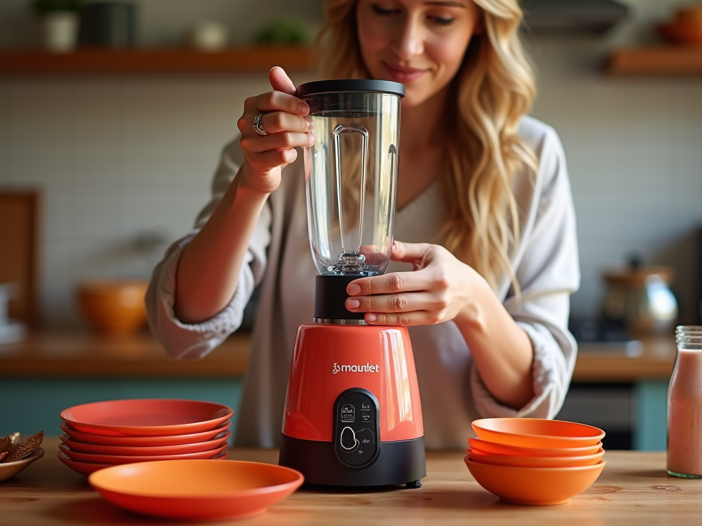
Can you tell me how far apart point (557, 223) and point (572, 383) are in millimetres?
978

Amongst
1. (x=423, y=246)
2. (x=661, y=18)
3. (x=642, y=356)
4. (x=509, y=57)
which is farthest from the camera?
(x=661, y=18)

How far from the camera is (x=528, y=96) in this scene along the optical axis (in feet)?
4.66

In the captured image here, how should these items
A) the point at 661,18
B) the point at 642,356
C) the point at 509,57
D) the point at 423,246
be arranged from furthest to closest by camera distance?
the point at 661,18 → the point at 642,356 → the point at 509,57 → the point at 423,246

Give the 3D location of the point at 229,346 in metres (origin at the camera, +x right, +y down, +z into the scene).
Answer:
(-0.36, 0.24, 2.44)

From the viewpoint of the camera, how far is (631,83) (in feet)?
9.43

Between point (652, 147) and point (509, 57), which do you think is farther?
point (652, 147)

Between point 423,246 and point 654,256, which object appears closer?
point 423,246

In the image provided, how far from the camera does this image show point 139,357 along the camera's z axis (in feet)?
7.44

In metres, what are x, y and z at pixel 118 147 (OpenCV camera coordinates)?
(-0.83, -0.41, 2.96)

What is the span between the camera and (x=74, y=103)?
2959 mm

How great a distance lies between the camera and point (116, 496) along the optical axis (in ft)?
2.52

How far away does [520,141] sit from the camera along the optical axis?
4.64ft

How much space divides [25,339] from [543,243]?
1.80 meters

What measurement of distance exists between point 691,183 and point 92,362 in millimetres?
2068

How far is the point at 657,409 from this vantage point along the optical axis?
2.22m

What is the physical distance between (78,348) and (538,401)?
5.20 ft

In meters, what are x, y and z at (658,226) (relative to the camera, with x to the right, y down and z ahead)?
(1.07, -0.13, 2.91)

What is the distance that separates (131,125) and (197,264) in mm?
1881

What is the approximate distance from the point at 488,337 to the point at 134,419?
1.62 ft

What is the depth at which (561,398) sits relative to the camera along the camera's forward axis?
1.28m

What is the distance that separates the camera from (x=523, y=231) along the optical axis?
141 cm

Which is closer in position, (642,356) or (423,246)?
(423,246)
